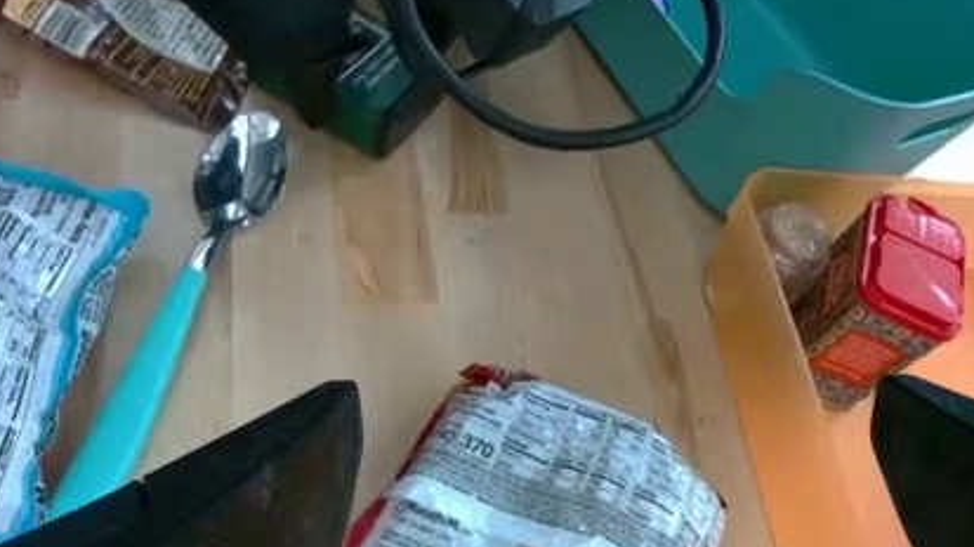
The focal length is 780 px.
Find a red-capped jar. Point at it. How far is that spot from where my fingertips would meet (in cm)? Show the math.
Where the fingertips would meet: pixel (640, 420), depth ~ 10.9 cm
Red-capped jar: pixel (876, 295), depth ~ 31.3 cm
Ahead = object depth - fingertip depth = 31.3 - 10.9 = 20.4 cm
Right of the fingertips ~ 11.5 cm
Down from the fingertips ~ -1.6 cm
Distance = sqrt(ahead**2 + right**2 + down**2) = sqrt(20.4**2 + 11.5**2 + (-1.6)**2) = 23.5 cm
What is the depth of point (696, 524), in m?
0.281
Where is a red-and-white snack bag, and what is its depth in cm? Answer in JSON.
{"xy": [534, 531], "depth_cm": 26.8}
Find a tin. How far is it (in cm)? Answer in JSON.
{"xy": [373, 88], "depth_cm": 36.8}
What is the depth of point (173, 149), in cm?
35.3
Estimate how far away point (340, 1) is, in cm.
28.8
